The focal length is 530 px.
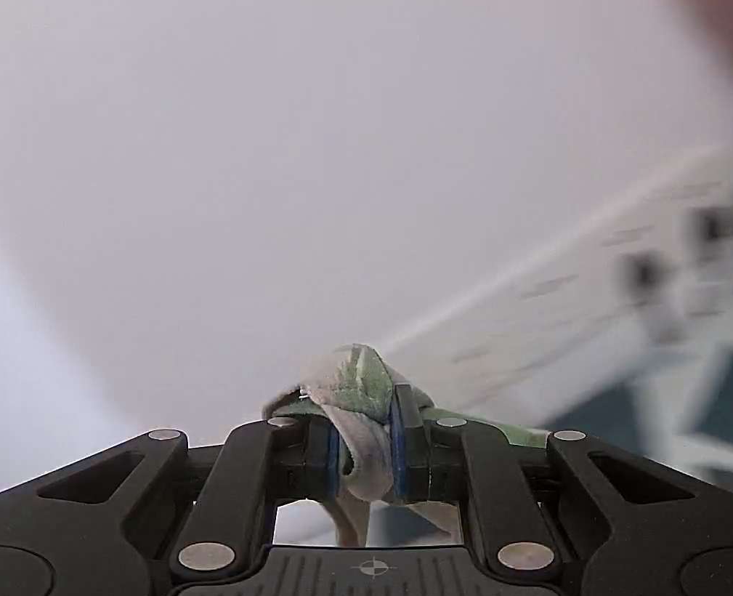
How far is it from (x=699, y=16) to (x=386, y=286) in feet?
1.18

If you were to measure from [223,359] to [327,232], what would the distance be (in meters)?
0.14

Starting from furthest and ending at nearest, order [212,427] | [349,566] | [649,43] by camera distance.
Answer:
[212,427] > [649,43] > [349,566]

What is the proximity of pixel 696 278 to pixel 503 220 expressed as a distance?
0.22 metres

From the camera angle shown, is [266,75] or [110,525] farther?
[266,75]

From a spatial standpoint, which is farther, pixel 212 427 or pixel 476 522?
pixel 212 427

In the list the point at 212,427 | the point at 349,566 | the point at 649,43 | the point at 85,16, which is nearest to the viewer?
the point at 349,566

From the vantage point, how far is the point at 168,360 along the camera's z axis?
16.83 inches

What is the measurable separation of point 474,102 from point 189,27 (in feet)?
0.68

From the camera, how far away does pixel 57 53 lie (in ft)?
1.02

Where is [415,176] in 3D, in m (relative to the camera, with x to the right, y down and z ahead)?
(0.036, -0.087, 0.393)

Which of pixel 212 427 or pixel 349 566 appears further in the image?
pixel 212 427

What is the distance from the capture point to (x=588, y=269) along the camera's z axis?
1.439 ft

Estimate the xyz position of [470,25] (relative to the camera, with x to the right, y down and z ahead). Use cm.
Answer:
(7.4, -19.1, 35.0)

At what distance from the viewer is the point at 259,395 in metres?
0.45

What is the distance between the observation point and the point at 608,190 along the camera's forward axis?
16.44 inches

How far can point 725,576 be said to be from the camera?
4.8cm

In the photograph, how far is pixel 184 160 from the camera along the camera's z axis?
1.193 ft

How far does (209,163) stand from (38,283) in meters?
0.17

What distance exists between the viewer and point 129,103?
1.113 ft

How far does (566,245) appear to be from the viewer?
42.8 cm

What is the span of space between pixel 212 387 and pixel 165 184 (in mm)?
172

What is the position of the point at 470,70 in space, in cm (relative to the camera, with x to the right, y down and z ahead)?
(7.4, -16.1, 36.5)
